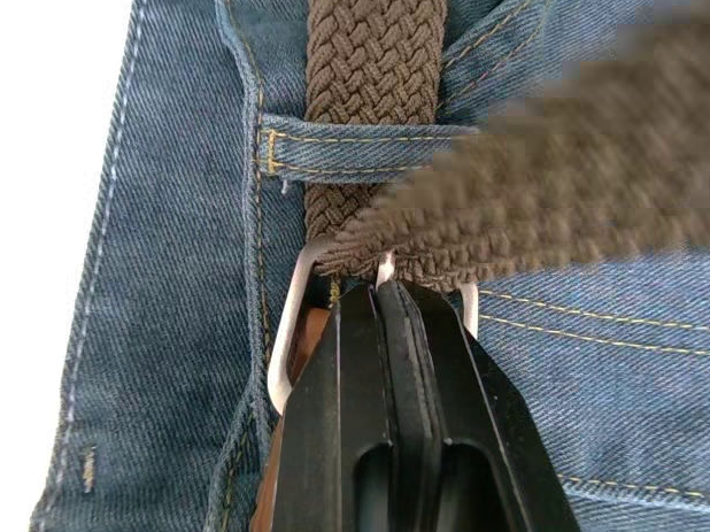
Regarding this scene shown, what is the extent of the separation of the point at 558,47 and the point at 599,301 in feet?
0.237

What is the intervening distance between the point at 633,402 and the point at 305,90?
0.115 meters

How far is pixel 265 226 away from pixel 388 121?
0.040 meters

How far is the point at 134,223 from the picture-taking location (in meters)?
0.117

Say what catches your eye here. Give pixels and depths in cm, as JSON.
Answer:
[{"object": "braided belt", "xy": [378, 68], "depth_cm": 10.7}, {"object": "buckle", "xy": [288, 332], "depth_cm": 9.6}]

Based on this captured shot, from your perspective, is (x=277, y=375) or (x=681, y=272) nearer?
(x=277, y=375)

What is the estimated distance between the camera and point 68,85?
0.130m

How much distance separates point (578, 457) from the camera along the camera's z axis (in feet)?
0.358

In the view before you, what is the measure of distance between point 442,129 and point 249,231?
0.173ft

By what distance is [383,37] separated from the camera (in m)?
0.107

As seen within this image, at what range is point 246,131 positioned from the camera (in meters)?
0.116

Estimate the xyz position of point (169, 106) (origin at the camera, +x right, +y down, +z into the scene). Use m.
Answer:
(-0.050, -0.043, 0.121)

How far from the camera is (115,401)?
10.7 centimetres

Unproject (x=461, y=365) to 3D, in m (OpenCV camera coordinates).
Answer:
(0.015, 0.014, 0.065)

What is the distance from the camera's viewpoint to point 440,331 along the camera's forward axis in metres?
0.070

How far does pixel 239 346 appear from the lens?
0.111m
